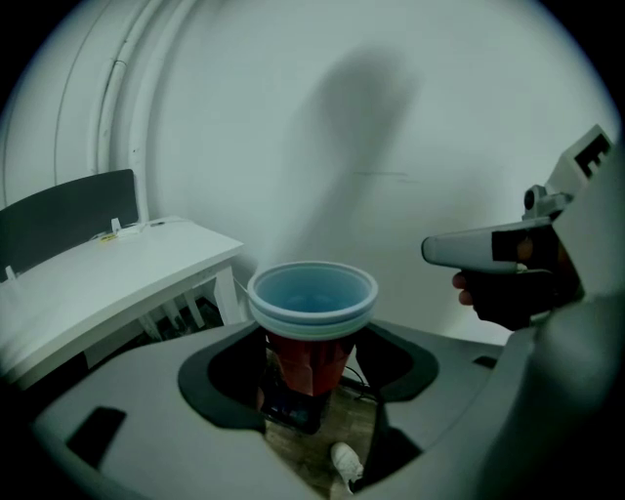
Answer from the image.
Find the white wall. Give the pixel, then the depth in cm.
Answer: (391, 146), 26.8 centimeters
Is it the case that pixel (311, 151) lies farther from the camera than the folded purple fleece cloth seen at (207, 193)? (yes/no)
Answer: Not in frame.
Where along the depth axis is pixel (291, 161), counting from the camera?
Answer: 37.9 centimeters.
